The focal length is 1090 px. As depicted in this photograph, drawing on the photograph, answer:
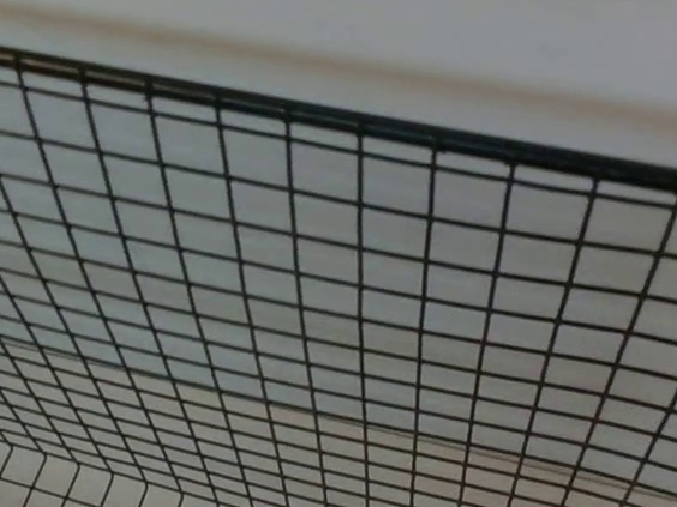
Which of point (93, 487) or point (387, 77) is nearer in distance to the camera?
point (387, 77)

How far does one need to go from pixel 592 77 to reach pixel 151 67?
11.3cm

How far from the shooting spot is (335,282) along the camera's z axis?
1.071 feet

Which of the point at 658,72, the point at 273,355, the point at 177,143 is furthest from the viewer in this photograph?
the point at 273,355

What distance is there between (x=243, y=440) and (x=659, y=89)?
245 millimetres

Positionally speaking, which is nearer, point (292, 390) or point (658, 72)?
point (658, 72)

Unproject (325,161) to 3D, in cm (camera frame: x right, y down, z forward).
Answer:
(-0.3, -2.5, 29.4)

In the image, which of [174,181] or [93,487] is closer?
[174,181]

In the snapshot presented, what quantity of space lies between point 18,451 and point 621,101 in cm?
30.4

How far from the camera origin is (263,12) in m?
0.264

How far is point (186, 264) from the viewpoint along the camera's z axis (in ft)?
1.161

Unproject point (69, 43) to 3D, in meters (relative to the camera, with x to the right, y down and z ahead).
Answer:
(-0.072, -0.056, 0.292)

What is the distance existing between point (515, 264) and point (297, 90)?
0.078 meters

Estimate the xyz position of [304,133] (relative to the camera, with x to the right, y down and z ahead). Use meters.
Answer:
(-0.009, -0.031, 0.289)

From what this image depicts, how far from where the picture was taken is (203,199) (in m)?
0.324

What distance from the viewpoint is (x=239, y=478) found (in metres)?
0.432

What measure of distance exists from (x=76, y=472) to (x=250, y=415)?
0.264ft

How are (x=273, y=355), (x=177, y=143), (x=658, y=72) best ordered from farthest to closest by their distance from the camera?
1. (x=273, y=355)
2. (x=177, y=143)
3. (x=658, y=72)

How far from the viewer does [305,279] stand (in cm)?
34.1

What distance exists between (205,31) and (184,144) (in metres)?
0.042

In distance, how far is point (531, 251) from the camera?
0.299 m

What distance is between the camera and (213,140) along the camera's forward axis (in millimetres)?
302

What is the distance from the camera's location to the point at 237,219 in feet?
1.060
